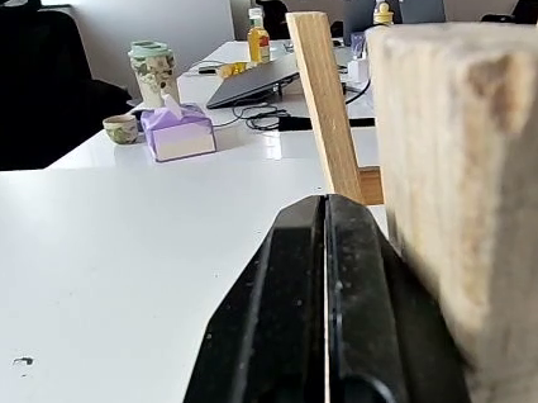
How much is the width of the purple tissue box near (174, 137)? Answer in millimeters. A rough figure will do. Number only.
103
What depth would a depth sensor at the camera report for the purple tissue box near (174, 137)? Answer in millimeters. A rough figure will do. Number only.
614
